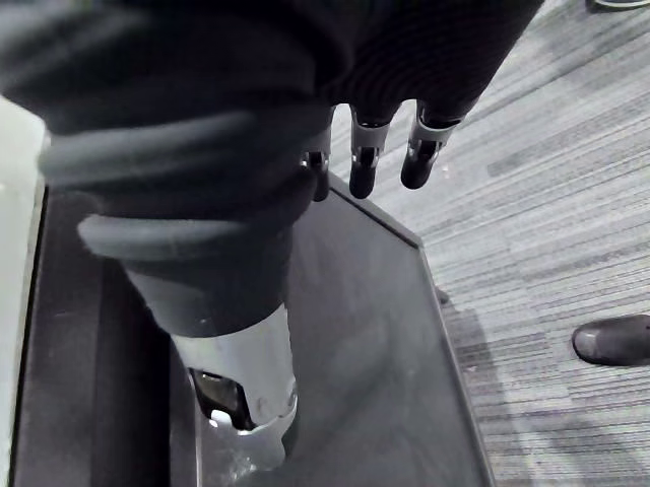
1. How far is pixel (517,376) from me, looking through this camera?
53.2 centimeters
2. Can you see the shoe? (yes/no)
yes
